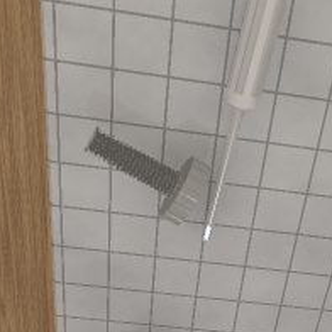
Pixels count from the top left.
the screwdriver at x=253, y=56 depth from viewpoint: 0.29 m
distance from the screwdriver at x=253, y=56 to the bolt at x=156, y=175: 0.08 m
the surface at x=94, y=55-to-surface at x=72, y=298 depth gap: 0.07 m
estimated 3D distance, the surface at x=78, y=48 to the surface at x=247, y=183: 0.12 m
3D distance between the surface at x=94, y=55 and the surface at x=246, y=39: 0.08 m
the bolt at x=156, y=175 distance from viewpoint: 0.32 m
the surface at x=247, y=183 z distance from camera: 0.34 m
